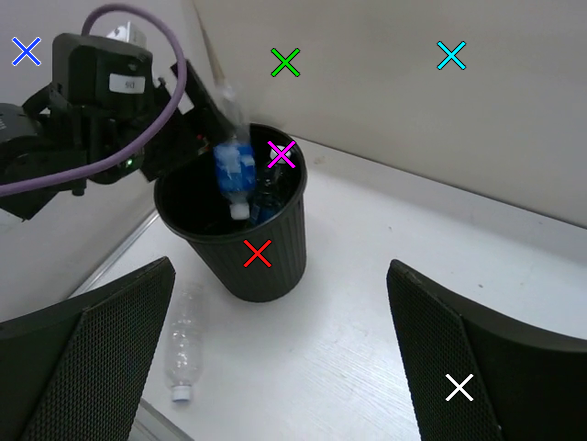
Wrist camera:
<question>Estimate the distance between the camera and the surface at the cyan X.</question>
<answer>22.6 inches</answer>
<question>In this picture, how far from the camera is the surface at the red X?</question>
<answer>21.1 inches</answer>
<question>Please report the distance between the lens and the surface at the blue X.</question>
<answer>22.4 inches</answer>
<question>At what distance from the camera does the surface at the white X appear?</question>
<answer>3.3 inches</answer>
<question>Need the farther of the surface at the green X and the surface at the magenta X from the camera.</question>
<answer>the surface at the green X</answer>
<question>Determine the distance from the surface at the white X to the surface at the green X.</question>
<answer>31.3 inches</answer>
